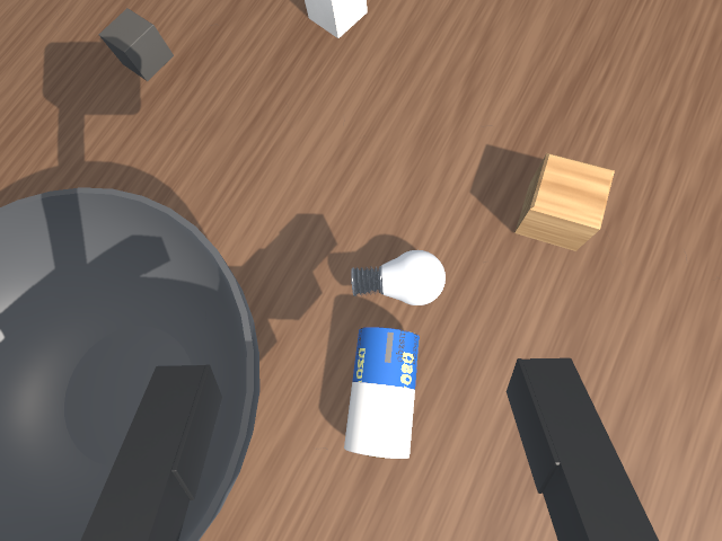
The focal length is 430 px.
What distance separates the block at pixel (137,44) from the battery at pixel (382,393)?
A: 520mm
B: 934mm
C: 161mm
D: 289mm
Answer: D
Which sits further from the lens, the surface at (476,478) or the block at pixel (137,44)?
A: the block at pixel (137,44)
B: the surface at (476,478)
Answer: A
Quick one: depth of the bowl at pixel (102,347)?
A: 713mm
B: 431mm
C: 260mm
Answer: C
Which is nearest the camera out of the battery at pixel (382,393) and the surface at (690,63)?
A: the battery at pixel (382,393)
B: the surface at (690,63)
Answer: A
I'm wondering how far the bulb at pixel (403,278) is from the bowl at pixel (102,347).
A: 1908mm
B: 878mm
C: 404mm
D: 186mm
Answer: D
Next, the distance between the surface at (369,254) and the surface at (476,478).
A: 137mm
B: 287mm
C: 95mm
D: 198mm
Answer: A
